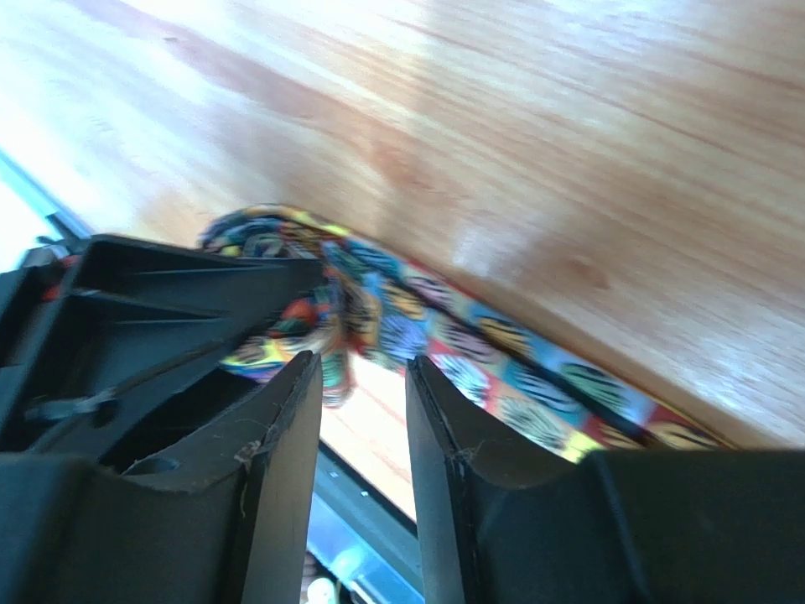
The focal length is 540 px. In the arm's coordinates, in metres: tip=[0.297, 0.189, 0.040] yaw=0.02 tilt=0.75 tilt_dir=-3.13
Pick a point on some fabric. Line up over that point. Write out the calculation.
Fabric: at (388, 313)
Where the gripper would land: (415, 311)
Offset right in the image ≈ -0.010 m
Offset up in the image ≈ -0.009 m
Image right, in the arm's axes = (cos(yaw), sin(yaw)) = (cos(0.02), sin(0.02)) = (1.000, 0.020)
Image up, in the arm's axes = (-sin(yaw), cos(yaw)) = (-0.020, 1.000)
Move = offset right · image right + offset up · image up = -0.010 · (1.000, 0.020) + (-0.009) · (-0.020, 1.000) = (-0.010, -0.009) m
Goal = tip + move = (0.297, 0.189) + (-0.010, -0.009) = (0.287, 0.180) m
Distance to move = √((-0.010)² + (-0.009)²) = 0.013 m
Lined up before moving (within 0.02 m)? 0.013 < 0.02, so yes
